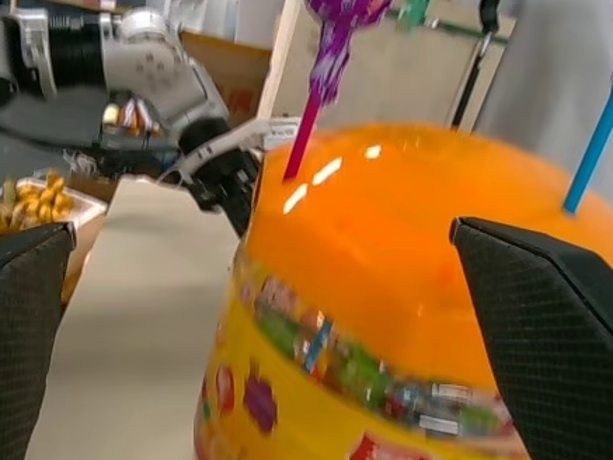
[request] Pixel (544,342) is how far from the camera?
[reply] The depth is 8.0 cm.
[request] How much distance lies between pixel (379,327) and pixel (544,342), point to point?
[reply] Approximately 7.6 cm.
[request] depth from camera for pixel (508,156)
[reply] Estimated at 20.7 cm.
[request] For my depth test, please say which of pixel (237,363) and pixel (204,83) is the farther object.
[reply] Pixel (204,83) is farther.
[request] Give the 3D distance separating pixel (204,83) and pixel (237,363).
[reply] The distance is about 31.6 cm.
